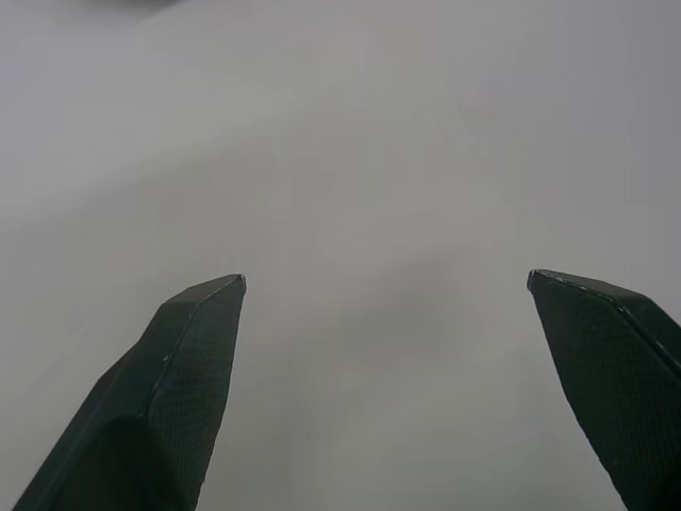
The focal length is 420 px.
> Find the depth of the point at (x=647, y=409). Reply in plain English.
Maybe 6.3 cm.
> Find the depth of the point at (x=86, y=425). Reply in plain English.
Estimated at 5.6 cm.
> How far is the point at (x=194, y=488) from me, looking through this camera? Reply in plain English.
Looks like 6.5 cm.
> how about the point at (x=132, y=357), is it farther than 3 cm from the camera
yes
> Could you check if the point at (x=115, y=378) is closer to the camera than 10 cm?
yes
